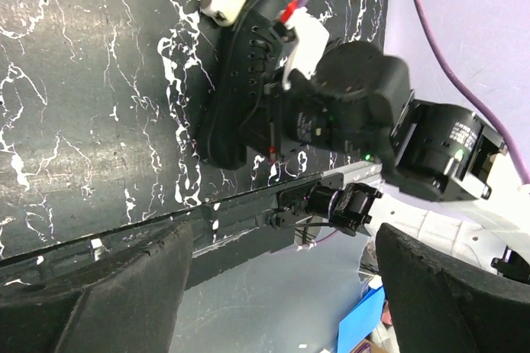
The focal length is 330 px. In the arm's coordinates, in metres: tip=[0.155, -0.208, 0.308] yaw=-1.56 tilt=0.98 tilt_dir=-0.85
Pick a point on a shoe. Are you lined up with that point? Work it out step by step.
Shoe: at (252, 49)
Going straight down, the gripper lands at: (68, 146)
Error right in the image ≈ 0.209 m
Error up in the image ≈ 0.103 m
Image right, in the arm's axes = (cos(yaw), sin(yaw)) = (cos(-1.56), sin(-1.56)) = (0.011, -1.000)
Image up, in the arm's axes = (-sin(yaw), cos(yaw)) = (1.000, 0.011)
Move = error right × image right + error up × image up = 0.209 × (0.011, -1.000) + 0.103 × (1.000, 0.011) = (0.105, -0.208) m
Goal = tip + move = (0.155, -0.208) + (0.105, -0.208) = (0.260, -0.416) m
Length of the move = √(0.105² + (-0.208)²) = 0.233 m
Lined up (within 0.02 m)? 0.233 ≥ 0.02, so no
